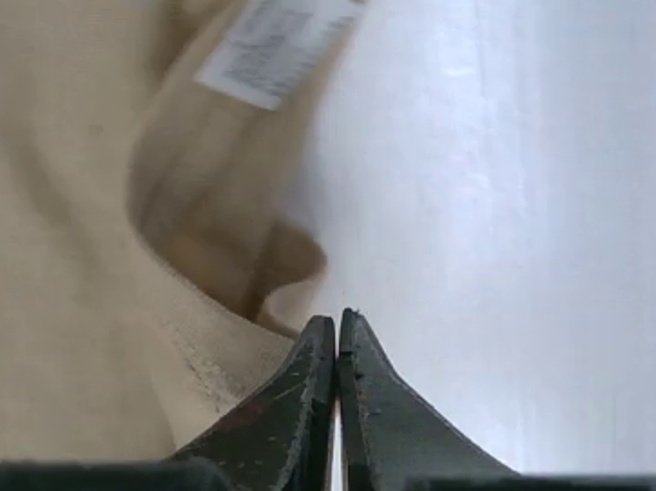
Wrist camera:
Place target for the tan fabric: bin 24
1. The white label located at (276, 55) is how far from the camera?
Estimated at 16.1 cm.
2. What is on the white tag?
Blurry dark printed text
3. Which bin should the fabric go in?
The fabric should go in bin 24.
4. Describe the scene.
A piece of tan fabric with a white printed tag lies on the left side of a pale, shiny surface. Its edge curls and folds near the middle. The dark, pointed jaws of a gripper reach in from the bottom.
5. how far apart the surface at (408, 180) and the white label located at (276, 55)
~4.6 cm
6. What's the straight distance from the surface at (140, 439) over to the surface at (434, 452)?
It comes to 15.4 cm.
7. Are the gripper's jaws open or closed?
Closed, tips together
